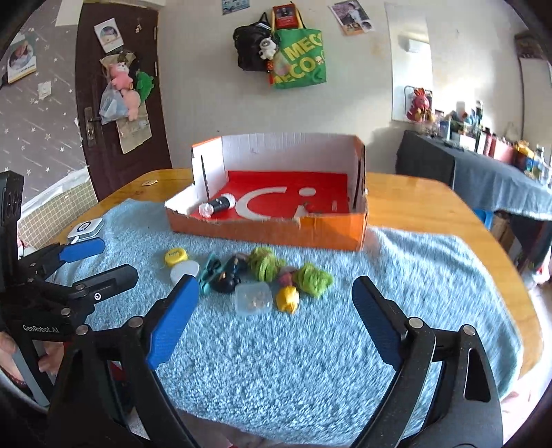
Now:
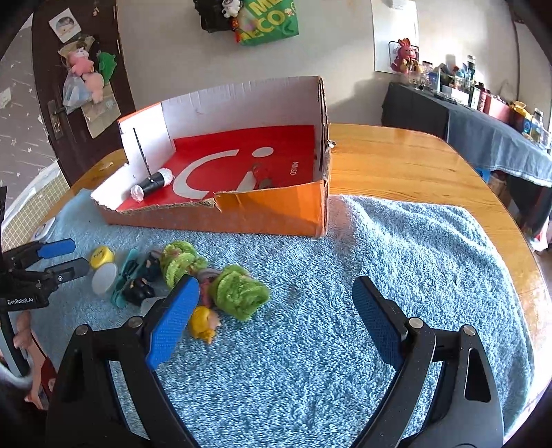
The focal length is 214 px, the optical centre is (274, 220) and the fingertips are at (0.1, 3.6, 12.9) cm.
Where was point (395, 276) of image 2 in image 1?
[407, 276]
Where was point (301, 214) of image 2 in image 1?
[350, 234]
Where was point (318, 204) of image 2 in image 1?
[361, 228]
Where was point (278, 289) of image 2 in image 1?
[335, 281]
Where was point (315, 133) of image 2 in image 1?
[348, 180]
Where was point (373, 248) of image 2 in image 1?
[392, 259]
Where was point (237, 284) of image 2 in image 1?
[316, 273]
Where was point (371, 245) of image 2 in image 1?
[391, 258]
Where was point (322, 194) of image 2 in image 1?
[364, 222]
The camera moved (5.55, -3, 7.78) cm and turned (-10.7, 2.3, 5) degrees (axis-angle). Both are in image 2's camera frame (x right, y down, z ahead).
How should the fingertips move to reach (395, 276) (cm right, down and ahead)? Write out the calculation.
In image 1: (407, 276)
Lens distortion: too large to triangulate
Depth ~ 13.7 cm
Right of the camera ~ 9.1 cm
Down from the camera ~ 4.2 cm
Offset = (right, down, depth) - fingertips = (9.1, 4.2, 13.7) - (0.1, 3.6, 12.9) = (9.0, 0.6, 0.8) cm
Would the fingertips close on that exact spot? no
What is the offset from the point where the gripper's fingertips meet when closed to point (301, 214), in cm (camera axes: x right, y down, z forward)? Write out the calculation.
In image 1: (350, 234)
Lens distortion: too large to triangulate
Depth ~ 15.4 cm
Right of the camera = (x - centre x) * depth / focal length = (301 - 274) * 15.4 / 214 = 1.9 cm
Down from the camera = (y - centre y) * depth / focal length = (214 - 220) * 15.4 / 214 = -0.4 cm
Offset = (right, down, depth) - fingertips = (1.9, -0.4, 15.4) - (0.1, 3.6, 12.9) = (1.8, -4.0, 2.5) cm
Would the fingertips close on that exact spot? no
